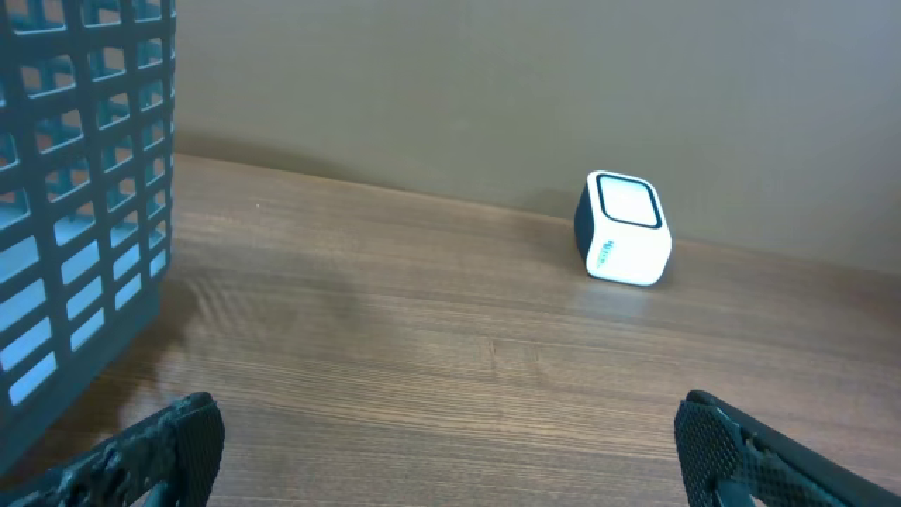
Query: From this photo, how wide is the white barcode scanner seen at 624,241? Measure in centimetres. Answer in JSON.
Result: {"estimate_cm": 11.4}
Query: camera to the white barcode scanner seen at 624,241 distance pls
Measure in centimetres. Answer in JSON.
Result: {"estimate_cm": 49.3}
